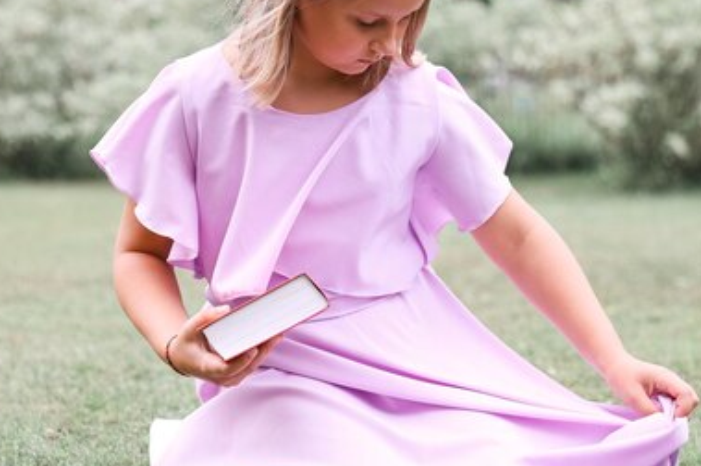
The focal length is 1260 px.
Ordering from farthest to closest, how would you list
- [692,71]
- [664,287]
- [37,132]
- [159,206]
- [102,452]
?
1. [37,132]
2. [692,71]
3. [664,287]
4. [102,452]
5. [159,206]

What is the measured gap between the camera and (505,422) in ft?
7.58

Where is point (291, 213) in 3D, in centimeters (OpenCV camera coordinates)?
(-11, -3, 226)

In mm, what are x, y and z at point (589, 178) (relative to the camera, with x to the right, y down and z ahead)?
(2052, -469, 10814)

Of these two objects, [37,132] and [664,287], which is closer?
[664,287]

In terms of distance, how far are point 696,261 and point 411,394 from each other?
13.2 ft

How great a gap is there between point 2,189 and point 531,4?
16.4 ft

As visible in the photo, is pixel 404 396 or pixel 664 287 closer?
pixel 404 396

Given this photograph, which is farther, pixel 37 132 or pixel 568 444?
pixel 37 132

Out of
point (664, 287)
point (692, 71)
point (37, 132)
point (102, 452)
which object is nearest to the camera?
point (102, 452)

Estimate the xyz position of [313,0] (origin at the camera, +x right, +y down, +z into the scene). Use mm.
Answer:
(-63, -395, 2137)

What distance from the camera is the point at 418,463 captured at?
2.25 meters

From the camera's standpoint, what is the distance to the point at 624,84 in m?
9.40

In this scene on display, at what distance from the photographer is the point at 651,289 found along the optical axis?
534 cm

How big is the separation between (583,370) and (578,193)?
598 cm

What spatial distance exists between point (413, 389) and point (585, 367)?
1.75 m

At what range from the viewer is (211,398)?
101 inches

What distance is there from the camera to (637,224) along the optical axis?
7.63 metres

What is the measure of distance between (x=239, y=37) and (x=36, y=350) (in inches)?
90.0

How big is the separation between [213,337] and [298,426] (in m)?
0.32

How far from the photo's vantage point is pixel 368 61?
2199 mm

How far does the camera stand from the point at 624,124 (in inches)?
375

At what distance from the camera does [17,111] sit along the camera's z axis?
455 inches
